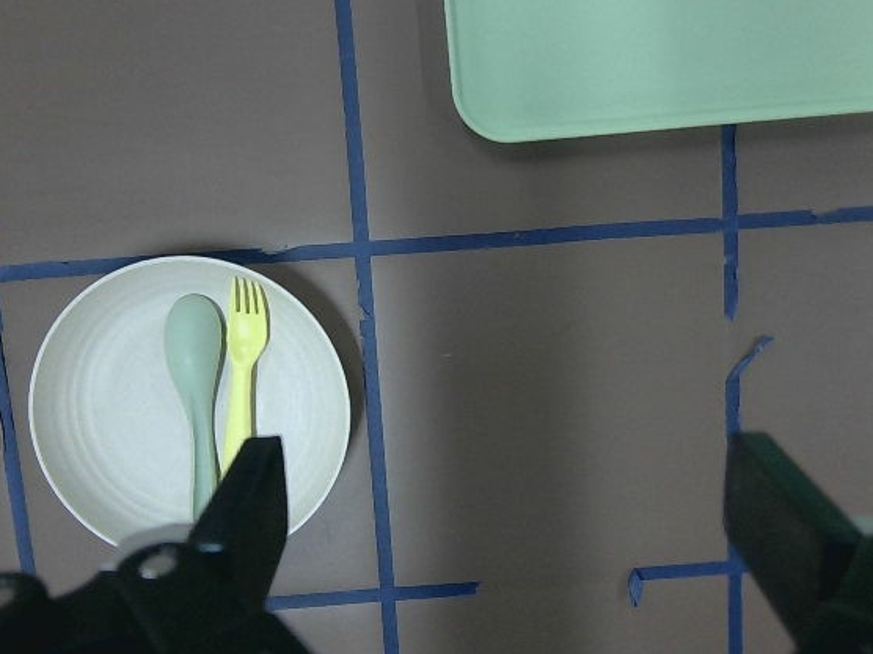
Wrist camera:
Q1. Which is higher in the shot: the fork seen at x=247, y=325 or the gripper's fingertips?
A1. The fork seen at x=247, y=325.

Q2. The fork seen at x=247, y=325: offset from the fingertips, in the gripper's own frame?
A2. Left 5.8 in, down 2.2 in, forward 11.9 in.

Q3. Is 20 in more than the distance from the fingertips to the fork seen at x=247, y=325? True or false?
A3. True.

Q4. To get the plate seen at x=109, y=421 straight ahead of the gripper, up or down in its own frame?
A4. Down.

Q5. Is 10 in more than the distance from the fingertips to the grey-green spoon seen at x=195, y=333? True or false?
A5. False.

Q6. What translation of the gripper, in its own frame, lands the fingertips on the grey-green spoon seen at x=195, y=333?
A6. Left 7.2 in, down 2.5 in, forward 12.1 in.

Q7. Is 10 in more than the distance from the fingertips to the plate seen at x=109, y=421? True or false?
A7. False.

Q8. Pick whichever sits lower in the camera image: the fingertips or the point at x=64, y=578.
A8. The point at x=64, y=578.

